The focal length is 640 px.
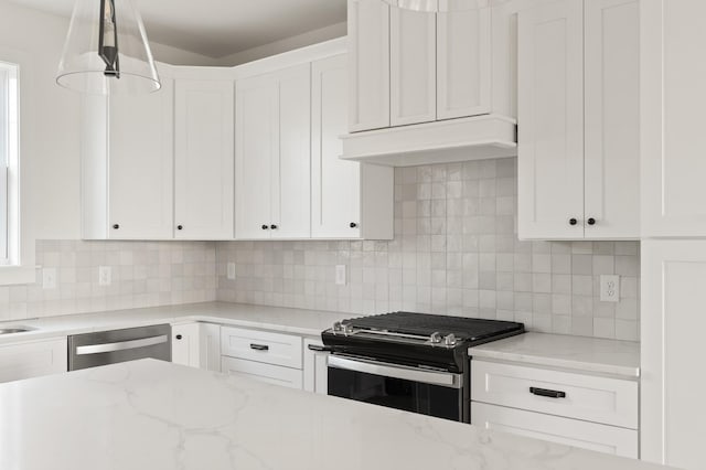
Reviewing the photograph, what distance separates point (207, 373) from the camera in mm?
1862

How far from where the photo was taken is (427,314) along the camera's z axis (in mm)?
3432

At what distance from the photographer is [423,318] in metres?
3.28

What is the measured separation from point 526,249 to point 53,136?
2.72 metres

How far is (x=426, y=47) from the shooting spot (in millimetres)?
2943

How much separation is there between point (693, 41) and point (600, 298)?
1.22m

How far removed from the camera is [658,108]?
7.13 ft

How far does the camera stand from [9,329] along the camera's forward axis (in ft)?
11.0

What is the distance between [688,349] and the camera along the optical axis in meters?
2.09

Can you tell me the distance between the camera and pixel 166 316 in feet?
12.2

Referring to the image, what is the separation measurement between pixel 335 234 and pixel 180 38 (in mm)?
1808

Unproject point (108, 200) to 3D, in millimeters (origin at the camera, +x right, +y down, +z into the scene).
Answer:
(-1407, -200, 3713)

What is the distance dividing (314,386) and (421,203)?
1135 millimetres

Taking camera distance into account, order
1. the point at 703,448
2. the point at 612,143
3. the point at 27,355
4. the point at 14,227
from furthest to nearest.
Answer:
the point at 14,227, the point at 27,355, the point at 612,143, the point at 703,448

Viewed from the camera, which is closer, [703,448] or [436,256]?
[703,448]

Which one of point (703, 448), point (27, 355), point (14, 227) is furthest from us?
point (14, 227)

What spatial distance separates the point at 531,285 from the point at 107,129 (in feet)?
8.23

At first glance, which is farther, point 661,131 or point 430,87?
point 430,87

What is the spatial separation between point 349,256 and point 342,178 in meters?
0.60

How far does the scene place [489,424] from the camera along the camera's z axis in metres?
2.60

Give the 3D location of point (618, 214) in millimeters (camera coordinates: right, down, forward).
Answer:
(1032, -79, 2508)

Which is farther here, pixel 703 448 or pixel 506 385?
pixel 506 385

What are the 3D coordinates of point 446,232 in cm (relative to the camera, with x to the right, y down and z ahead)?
(50, -1, 344)
